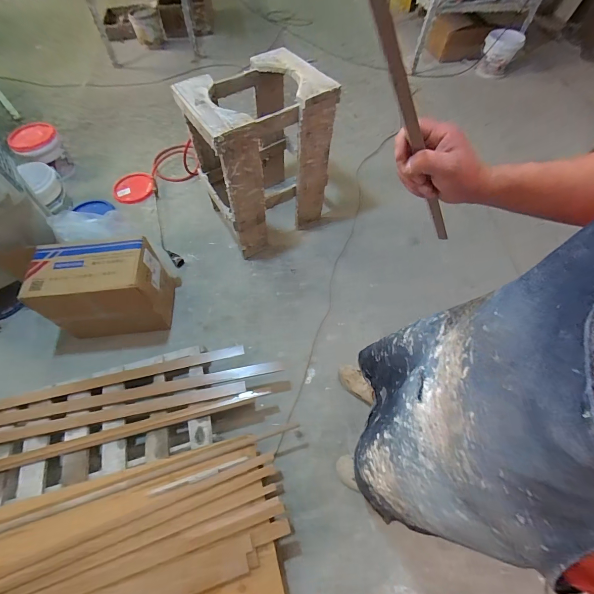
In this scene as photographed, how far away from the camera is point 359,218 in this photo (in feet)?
5.92

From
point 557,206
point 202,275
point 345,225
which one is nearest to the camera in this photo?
point 557,206

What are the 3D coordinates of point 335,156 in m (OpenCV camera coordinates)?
(0.257, -0.982, 2.186)

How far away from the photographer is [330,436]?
127.2 cm

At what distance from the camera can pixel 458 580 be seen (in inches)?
41.78

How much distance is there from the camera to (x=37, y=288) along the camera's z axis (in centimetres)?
109.7

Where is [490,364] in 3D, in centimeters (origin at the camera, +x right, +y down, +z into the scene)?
(19.2, 6.7, 33.6)

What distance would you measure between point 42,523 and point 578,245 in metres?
1.45

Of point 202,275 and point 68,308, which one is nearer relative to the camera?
point 68,308

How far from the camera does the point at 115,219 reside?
1307 mm

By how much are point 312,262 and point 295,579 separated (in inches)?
49.88

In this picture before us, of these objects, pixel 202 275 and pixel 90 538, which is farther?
pixel 202 275

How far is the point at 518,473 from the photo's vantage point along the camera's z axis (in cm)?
28.1

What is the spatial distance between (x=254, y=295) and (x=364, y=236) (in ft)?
2.28

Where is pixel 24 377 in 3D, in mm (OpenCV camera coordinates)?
(-1227, 356, 1375)

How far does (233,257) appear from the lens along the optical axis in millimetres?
1733

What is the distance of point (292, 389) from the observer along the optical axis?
1.39 m

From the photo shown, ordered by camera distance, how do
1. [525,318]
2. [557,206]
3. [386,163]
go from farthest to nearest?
[386,163]
[557,206]
[525,318]

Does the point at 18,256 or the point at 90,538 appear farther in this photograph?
the point at 18,256

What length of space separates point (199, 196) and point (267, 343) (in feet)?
3.46

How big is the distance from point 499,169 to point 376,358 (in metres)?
0.66

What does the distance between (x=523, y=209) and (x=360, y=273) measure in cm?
130.2

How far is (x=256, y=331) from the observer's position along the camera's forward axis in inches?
59.21
